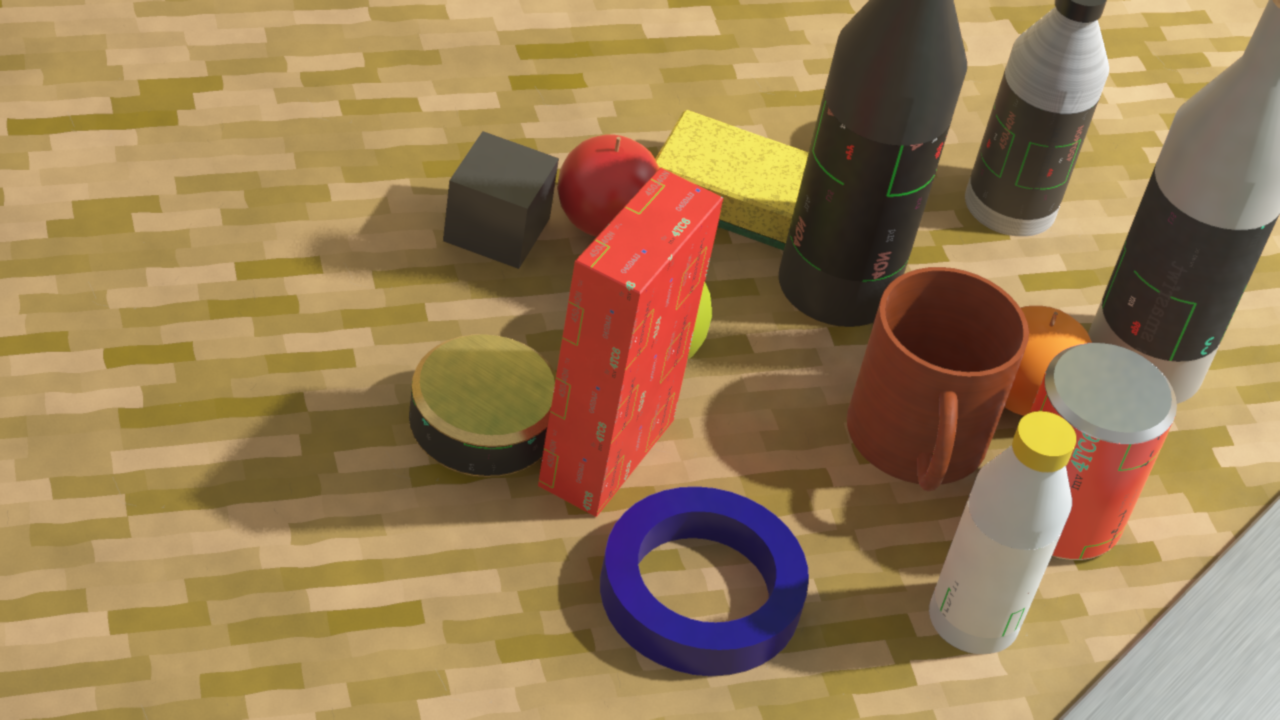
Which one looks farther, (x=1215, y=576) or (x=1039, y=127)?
(x=1039, y=127)

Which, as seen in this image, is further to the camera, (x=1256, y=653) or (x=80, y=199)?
(x=80, y=199)

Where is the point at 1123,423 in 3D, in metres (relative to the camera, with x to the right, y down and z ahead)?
(0.261, 0.034, 1.268)

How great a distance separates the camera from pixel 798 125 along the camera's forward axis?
1.572 metres

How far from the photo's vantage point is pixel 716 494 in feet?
4.289

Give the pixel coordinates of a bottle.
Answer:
(1005, 538)

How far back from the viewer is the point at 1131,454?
1272 mm

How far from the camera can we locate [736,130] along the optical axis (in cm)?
151.2

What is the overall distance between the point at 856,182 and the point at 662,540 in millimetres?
240

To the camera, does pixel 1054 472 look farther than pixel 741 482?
No

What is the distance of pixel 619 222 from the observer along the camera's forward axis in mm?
1219

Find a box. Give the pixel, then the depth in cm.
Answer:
[627, 339], 121.1 cm

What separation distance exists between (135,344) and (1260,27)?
656 millimetres

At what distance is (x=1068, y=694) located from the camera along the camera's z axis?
4.186ft

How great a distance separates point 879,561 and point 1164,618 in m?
0.161

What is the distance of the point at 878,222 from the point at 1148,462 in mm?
217

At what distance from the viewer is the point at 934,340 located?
1.397 metres

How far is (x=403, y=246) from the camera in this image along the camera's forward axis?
4.730 feet

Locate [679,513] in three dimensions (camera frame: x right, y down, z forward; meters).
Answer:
(0.022, 0.085, 1.294)
